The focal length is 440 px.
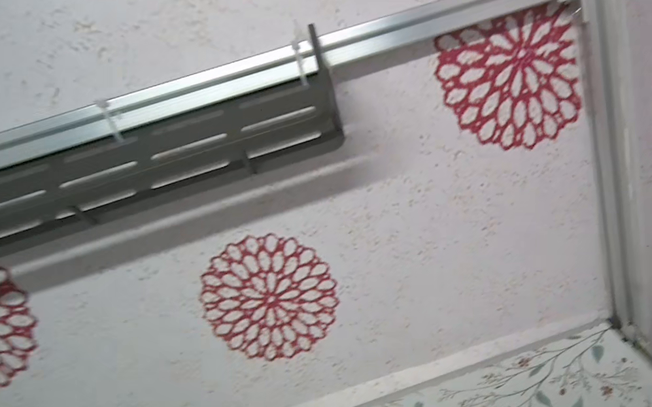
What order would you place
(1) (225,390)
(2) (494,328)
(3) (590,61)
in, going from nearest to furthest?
(3) (590,61) < (2) (494,328) < (1) (225,390)

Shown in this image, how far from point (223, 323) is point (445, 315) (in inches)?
11.51

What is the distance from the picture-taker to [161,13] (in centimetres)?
50.9

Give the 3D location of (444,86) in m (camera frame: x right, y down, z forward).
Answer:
(0.140, -0.128, 0.505)

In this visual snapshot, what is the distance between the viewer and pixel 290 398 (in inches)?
24.79

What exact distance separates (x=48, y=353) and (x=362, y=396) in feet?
1.29

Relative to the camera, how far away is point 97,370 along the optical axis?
24.76 inches

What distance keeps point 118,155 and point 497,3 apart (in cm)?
41.5

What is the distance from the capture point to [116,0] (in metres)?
0.51

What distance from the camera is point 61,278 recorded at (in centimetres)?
59.6

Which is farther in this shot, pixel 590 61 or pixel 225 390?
pixel 225 390

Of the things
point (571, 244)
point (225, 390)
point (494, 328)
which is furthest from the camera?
point (225, 390)

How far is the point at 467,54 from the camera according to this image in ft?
1.62

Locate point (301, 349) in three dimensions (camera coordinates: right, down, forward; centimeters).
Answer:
(-2.9, 18.7, 60.9)

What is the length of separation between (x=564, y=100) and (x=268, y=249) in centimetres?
40.5

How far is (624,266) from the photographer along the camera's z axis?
1.688 ft

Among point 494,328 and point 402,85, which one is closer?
point 402,85

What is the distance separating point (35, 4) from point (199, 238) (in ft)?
0.85

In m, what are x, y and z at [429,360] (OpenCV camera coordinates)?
(0.150, 0.211, 0.600)

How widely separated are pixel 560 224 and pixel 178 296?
1.642 ft

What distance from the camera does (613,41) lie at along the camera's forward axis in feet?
1.44

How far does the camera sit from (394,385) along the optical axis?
1.938 feet

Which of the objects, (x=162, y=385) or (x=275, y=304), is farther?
(x=162, y=385)
